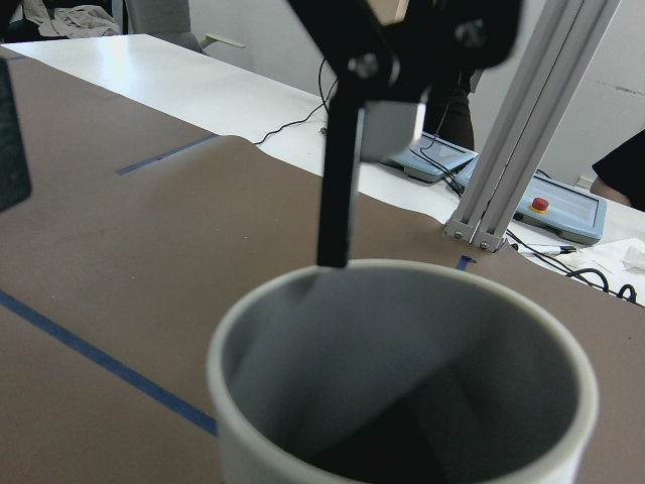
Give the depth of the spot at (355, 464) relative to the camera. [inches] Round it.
~6 in.

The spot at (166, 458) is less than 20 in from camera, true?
Yes.

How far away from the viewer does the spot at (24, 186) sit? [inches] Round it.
~5 in.

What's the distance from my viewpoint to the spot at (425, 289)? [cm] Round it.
~14 cm.

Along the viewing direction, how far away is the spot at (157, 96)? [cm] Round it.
~109 cm.

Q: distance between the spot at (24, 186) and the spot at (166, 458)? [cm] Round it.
~21 cm.

